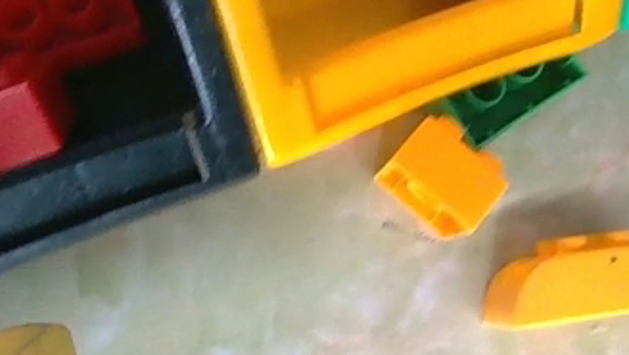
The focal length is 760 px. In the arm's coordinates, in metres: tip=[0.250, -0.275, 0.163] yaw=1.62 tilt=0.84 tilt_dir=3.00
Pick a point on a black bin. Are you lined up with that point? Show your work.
Black bin: at (22, 217)
Spot straight below the gripper: (296, 317)
Error right in the picture ≈ -0.074 m
Error up in the picture ≈ 0.023 m
Picture right, in the arm's axes = (cos(yaw), sin(yaw)) = (cos(1.62), sin(1.62)) = (-0.049, 0.999)
Picture up, in the arm's axes = (-sin(yaw), cos(yaw)) = (-0.999, -0.049)
Move = error right * picture right + error up * picture up = -0.074 * (-0.049, 0.999) + 0.023 * (-0.999, -0.049) = (-0.019, -0.075) m
New position = tip + move = (0.250, -0.275) + (-0.019, -0.075) = (0.231, -0.350) m
Length of the move = sqrt((-0.019)^2 + (-0.075)^2) = 0.077 m
Lined up (within 0.02 m)? 0.077 >= 0.02, so no
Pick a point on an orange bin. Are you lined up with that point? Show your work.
Orange bin: at (349, 81)
Spot straight below the gripper: (296, 317)
Error right in the picture ≈ 0.008 m
Error up in the picture ≈ 0.062 m
Picture right, in the arm's axes = (cos(yaw), sin(yaw)) = (cos(1.62), sin(1.62)) = (-0.049, 0.999)
Picture up, in the arm's axes = (-sin(yaw), cos(yaw)) = (-0.999, -0.049)
Move = error right * picture right + error up * picture up = 0.008 * (-0.049, 0.999) + 0.062 * (-0.999, -0.049) = (-0.062, 0.005) m
New position = tip + move = (0.250, -0.275) + (-0.062, 0.005) = (0.188, -0.270) m
Length of the move = sqrt((-0.062)^2 + 0.005^2) = 0.062 m
Lined up (within 0.02 m)? 0.062 >= 0.02, so no
